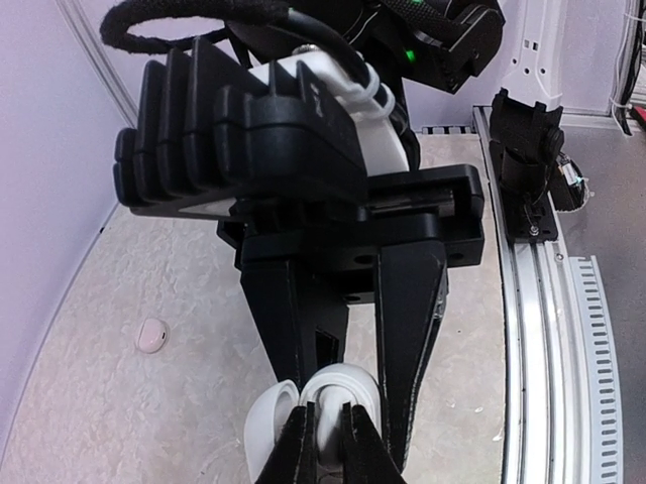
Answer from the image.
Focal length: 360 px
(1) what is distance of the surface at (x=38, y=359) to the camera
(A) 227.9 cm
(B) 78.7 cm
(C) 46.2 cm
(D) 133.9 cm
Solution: (C)
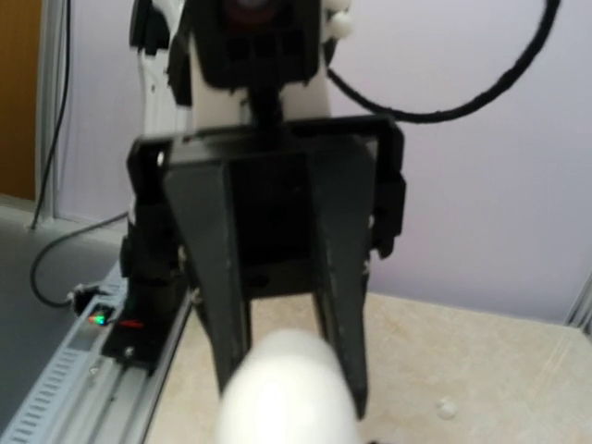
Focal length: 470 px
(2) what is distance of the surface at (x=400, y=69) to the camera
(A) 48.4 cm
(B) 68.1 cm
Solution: (B)
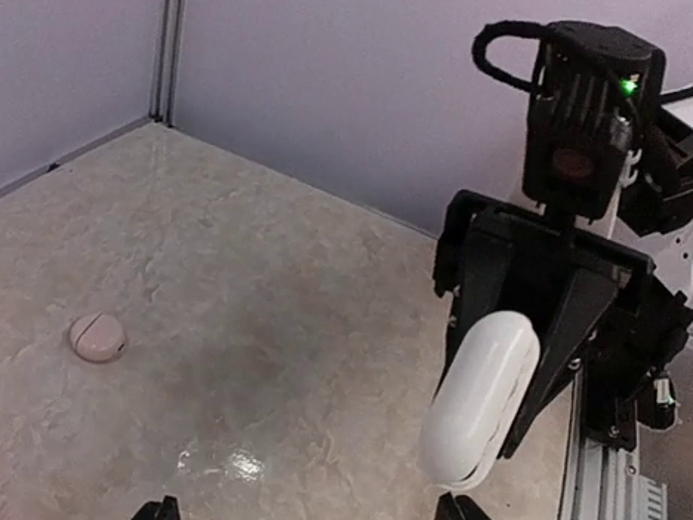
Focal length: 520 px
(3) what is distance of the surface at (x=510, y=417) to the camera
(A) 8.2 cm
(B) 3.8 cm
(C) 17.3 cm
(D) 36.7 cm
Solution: (C)
